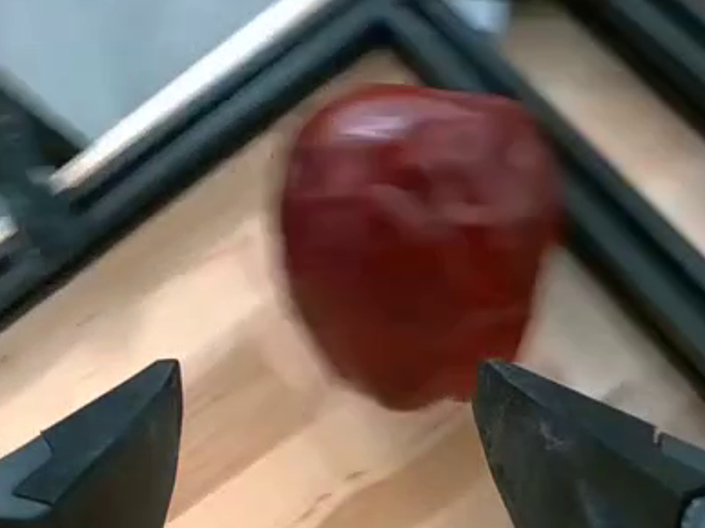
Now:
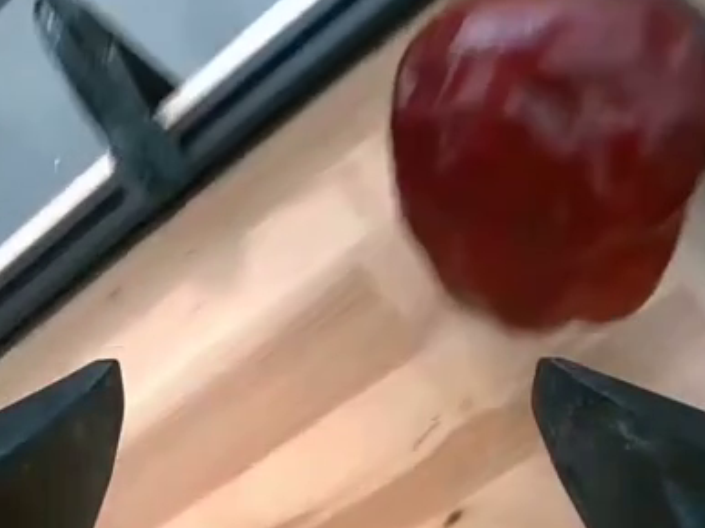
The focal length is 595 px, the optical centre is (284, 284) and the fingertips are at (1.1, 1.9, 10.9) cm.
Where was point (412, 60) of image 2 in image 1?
[298, 148]
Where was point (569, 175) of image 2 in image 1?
[435, 261]
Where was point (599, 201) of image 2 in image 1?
[461, 286]
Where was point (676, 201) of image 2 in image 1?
[524, 289]
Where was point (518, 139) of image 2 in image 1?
[392, 225]
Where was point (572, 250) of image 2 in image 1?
[439, 330]
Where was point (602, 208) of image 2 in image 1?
[464, 293]
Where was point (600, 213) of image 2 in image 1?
[461, 298]
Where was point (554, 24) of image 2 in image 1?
[418, 124]
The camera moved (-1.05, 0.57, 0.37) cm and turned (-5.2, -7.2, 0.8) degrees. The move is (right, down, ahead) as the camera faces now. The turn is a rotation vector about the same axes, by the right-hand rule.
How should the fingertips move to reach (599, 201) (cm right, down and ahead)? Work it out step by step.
In image 1: (461, 286)
Lens distortion: small
Corrected for the turn = (461, 286) rotated by (5.2, 7.2, -0.8) degrees = (547, 227)
Shift in x = 547 - 599 = -52 px
Pixels from centre = 547 - 284 = 263 px
Depth = (focal length × move right - pixels from centre × move ahead) / shift = (595 × (-1.05) - 263 × 0.37) / (-52) = (-624.75 - 97.31) / (-52) = -722.06 / (-52) = 13.9 cm
Right of the camera = (x - centre x) × depth / focal length = (599 - 284) × 13.9 / 595 = 7.4 cm
Down from the camera = (y - centre y) × depth / focal length = (201 - 284) × 13.9 / 595 = -1.9 cm
Offset = (right, down, depth) - fingertips = (7.4, -1.9, 13.9) - (1.1, 1.9, 10.9) = (6.3, -3.8, 3.0) cm
Between the fingers? no
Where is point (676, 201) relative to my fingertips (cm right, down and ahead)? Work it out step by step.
In image 1: (524, 289)
Lens distortion: small
Corrected for the turn = (524, 289) rotated by (5.2, 7.2, -0.8) degrees = (617, 229)
Shift in x = 617 - 676 = -59 px
Pixels from centre = 617 - 284 = 333 px
Depth = (focal length × move right - pixels from centre × move ahead) / shift = (595 × (-1.05) - 333 × 0.37) / (-59) = (-624.75 - 123.21) / (-59) = -747.96 / (-59) = 12.7 cm
Right of the camera = (x - centre x) × depth / focal length = (676 - 284) × 12.7 / 595 = 8.4 cm
Down from the camera = (y - centre y) × depth / focal length = (201 - 284) × 12.7 / 595 = -1.8 cm
Offset = (right, down, depth) - fingertips = (8.4, -1.8, 12.7) - (1.1, 1.9, 10.9) = (7.3, -3.7, 1.8) cm
Between the fingers? no
